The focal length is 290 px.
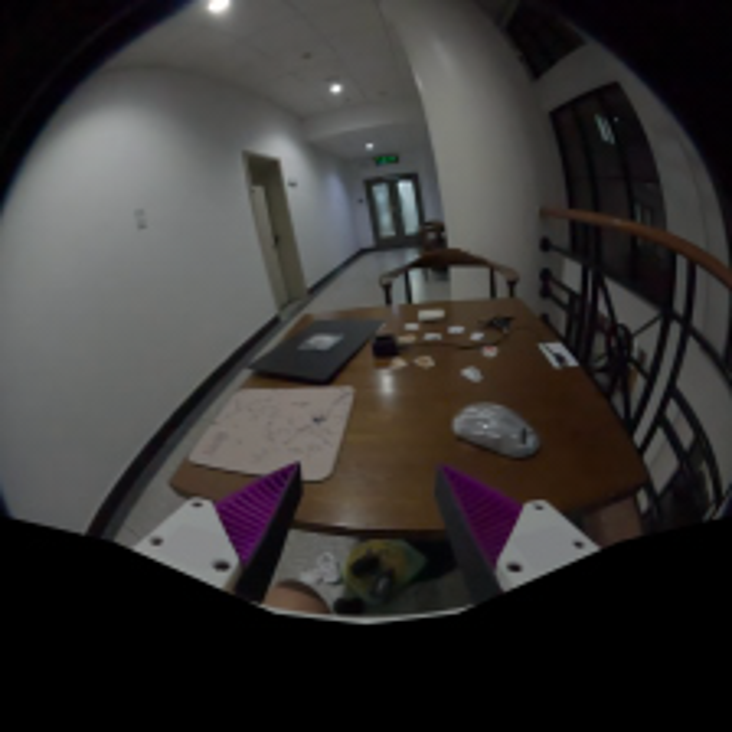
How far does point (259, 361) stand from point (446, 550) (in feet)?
2.948

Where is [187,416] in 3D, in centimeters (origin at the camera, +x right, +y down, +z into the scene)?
(-136.9, 39.6, 185.8)

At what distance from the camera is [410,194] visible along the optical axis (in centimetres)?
607.0

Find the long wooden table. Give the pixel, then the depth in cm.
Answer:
(410,410), 43.8 cm

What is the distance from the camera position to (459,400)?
43.6 centimetres

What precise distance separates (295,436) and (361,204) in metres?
7.254

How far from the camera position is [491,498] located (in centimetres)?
10.7

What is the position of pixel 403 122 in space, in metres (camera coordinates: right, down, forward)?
(0.573, -3.756, 3.171)

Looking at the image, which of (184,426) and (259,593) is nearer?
(259,593)

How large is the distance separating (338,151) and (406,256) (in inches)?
111.89

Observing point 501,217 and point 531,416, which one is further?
point 501,217

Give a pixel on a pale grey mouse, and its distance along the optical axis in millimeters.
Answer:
(498, 429), 329 millimeters

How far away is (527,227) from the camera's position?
1.295 metres

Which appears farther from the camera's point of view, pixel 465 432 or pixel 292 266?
pixel 292 266

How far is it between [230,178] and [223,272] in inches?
39.84

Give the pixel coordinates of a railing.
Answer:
(638, 295)

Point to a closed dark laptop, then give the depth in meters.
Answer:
(321, 348), 0.664 meters

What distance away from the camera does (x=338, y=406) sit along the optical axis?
472 mm

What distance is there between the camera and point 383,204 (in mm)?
6307

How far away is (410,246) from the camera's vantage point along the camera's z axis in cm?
683.1

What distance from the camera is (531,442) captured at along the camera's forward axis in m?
0.307
